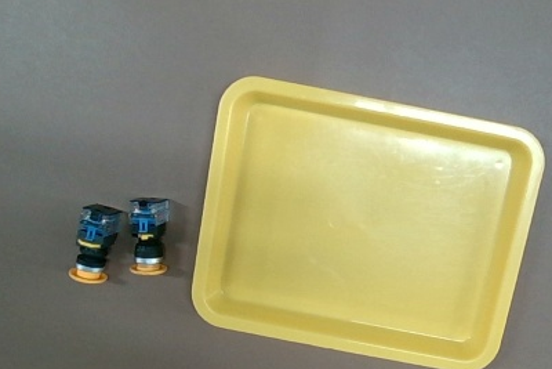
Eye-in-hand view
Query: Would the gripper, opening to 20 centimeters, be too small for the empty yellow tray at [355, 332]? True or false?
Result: true
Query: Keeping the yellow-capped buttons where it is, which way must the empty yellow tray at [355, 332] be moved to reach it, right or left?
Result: left
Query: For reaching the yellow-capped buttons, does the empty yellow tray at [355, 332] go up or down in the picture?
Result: up
